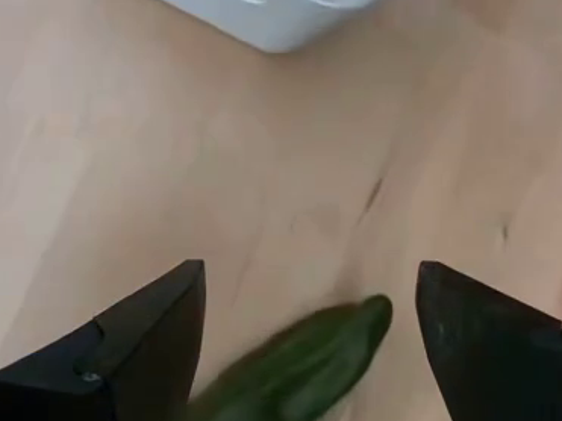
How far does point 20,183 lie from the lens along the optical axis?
8.99 inches

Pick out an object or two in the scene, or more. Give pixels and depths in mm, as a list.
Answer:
- long green pepper (282, 373): 241 mm

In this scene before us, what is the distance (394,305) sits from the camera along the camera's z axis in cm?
28.3

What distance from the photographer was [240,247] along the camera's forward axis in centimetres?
25.6

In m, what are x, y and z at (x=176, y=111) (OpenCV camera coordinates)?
(-0.053, -0.051, 0.248)

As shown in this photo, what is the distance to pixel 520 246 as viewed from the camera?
1.004ft

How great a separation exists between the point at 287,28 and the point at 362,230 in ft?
0.391

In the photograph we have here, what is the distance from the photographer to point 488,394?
79 mm

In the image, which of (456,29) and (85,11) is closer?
(85,11)

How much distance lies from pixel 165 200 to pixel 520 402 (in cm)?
20.1

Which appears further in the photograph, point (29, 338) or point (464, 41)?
point (464, 41)

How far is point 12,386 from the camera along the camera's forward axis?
41 millimetres

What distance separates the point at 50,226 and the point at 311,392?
5.87 inches

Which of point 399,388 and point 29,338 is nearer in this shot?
point 29,338

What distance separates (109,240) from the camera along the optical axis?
23.9 cm

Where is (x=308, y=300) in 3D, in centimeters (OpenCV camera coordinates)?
(1.4, 4.9, 26.7)

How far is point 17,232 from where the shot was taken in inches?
8.97

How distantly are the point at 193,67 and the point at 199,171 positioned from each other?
0.178ft
